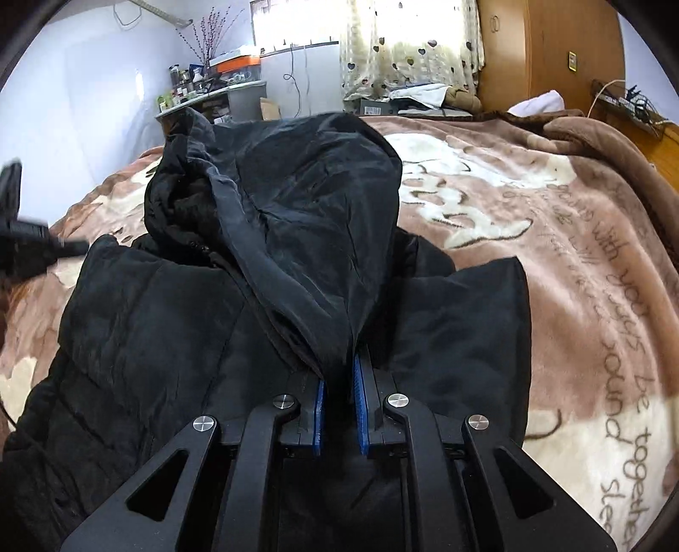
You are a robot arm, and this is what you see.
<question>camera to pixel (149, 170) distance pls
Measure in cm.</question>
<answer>Approx. 68.0 cm</answer>
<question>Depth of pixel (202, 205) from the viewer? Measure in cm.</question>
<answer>Approx. 18.8 cm</answer>
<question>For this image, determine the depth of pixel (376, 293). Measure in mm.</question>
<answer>Approx. 126 mm</answer>
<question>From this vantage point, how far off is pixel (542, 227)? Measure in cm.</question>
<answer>Approx. 28.6 cm</answer>
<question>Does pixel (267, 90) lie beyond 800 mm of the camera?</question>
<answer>Yes</answer>
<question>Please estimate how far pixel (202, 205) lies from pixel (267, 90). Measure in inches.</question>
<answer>Approx. 73.2 in</answer>
